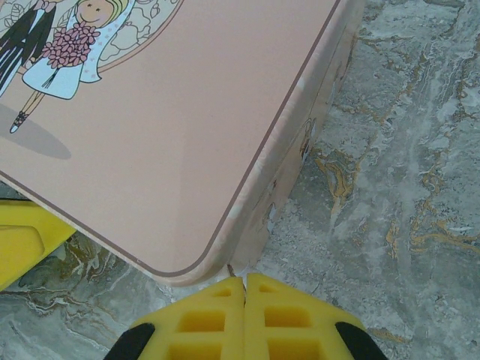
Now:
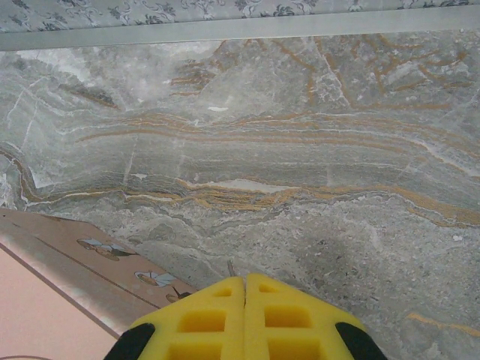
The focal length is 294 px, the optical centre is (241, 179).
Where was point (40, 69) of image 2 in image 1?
out of view
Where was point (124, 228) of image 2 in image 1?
out of view
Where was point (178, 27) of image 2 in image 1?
out of view
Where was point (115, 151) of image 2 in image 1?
out of view
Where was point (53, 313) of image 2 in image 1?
out of view
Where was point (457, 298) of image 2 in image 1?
out of view
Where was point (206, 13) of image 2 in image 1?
out of view
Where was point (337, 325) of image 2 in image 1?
on the gripper
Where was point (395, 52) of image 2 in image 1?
out of view
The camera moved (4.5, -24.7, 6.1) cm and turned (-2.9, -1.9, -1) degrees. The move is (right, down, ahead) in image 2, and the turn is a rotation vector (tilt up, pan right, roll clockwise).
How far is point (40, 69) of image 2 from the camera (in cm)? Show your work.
Same point in image 1: out of view, so can't triangulate
Estimated depth ≈ 25.9 cm
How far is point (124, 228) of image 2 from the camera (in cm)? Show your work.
Same point in image 1: out of view, so can't triangulate
Estimated depth ≈ 19.6 cm
